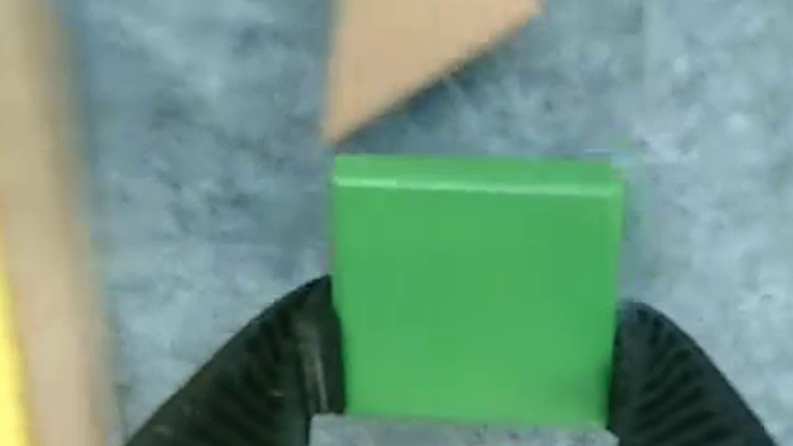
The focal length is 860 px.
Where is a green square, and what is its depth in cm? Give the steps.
Pixel: (477, 265)
Edge pixels: (334, 284), (615, 295)
Apparent span = sqrt((615 - 334)**2 + (295 - 284)**2) = 281 px
Actual span ~ 3.6 cm
Depth = focal length * actual span / apparent span = 860 * 3.6 / 281 = 11.0 cm
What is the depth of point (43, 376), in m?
0.126
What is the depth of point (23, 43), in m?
0.108
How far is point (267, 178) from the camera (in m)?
0.123
